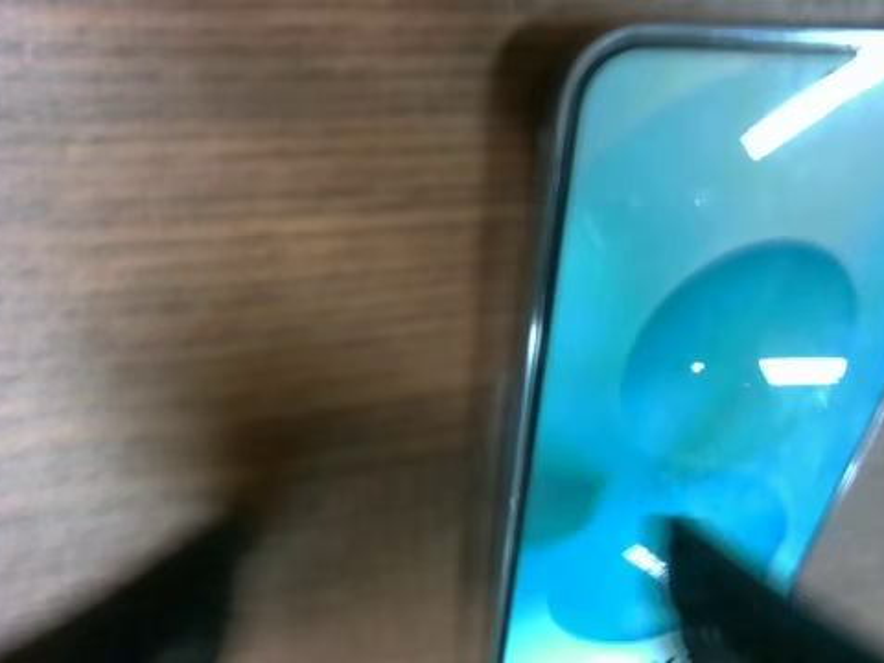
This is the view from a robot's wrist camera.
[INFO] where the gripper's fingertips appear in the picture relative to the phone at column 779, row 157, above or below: below
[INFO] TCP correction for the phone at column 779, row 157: right: 4.4cm, then up: 5.8cm
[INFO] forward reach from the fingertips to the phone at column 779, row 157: 1.2cm
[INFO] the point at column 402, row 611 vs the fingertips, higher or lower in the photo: lower
